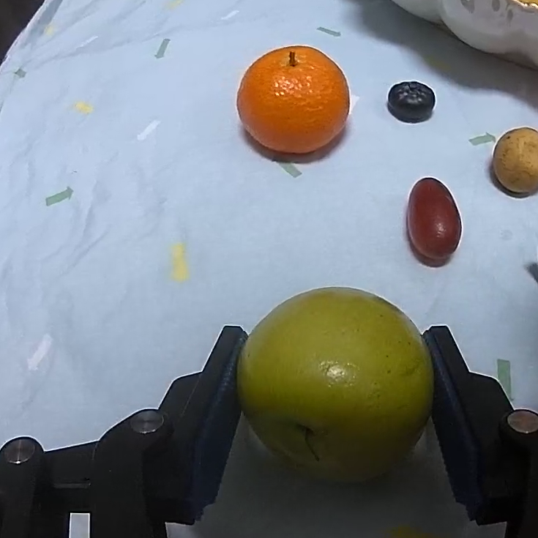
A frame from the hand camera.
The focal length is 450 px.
Question: Which side of the image, left or right, is farther from the red oblong fruit located at (431, 215)?
a) right
b) left
Answer: b

Question: Always grabbing the rightmost remaining item in view, which of the red oblong fruit located at (431, 215) or the green apple gets picked second?
a) the red oblong fruit
b) the green apple
Answer: b

Question: Want the light blue cloth located at (113, 222) farther from the image centre? Push it from which side, left or right?
a) right
b) left
Answer: a

